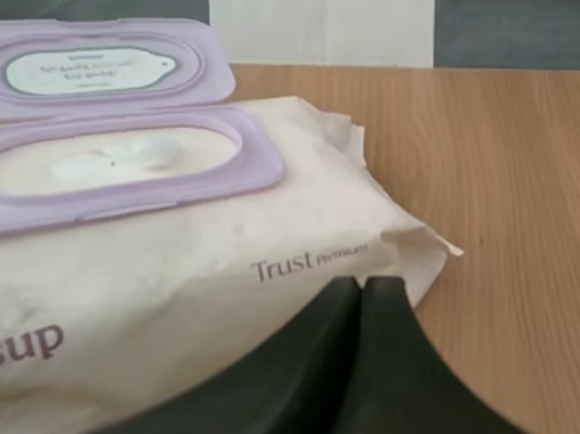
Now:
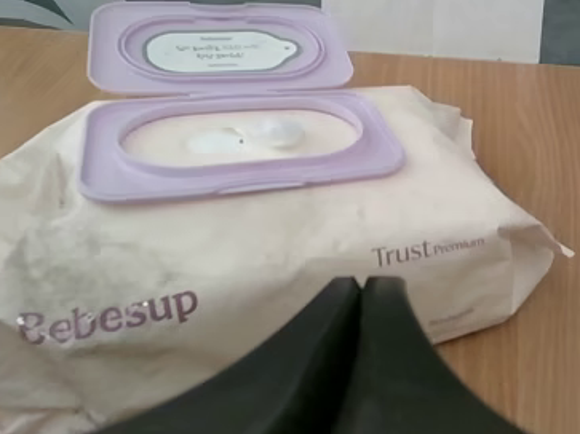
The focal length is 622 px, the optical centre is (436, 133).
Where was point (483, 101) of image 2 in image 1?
[378, 107]
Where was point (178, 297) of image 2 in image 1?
[41, 333]
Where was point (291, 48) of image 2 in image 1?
[169, 64]
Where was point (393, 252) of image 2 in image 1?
[275, 266]
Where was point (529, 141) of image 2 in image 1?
[424, 144]
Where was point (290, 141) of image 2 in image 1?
[163, 160]
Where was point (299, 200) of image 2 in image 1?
[173, 220]
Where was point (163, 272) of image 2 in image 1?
[22, 307]
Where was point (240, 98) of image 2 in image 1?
[111, 118]
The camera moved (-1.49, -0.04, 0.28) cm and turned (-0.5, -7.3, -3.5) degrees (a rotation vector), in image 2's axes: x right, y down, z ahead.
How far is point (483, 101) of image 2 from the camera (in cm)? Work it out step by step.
Match in image 1: (378, 107)
Lens distortion: small
Without the rotation = (378, 107) rotated by (0.5, 7.3, 3.5) degrees = (459, 101)
Shift in x = 459 - 483 = -24 px
Pixels from centre = 459 - 436 = 23 px
Depth = (focal length · move right - pixels from centre · move ahead) / shift = (622 · (-1.49) - 23 · 0.28) / (-24) = (-926.78 - 6.44) / (-24) = -933.22 / (-24) = 38.9 cm
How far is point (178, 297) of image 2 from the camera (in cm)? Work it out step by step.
Match in image 1: (41, 333)
Lens distortion: too large to triangulate
Depth ≈ 18.4 cm
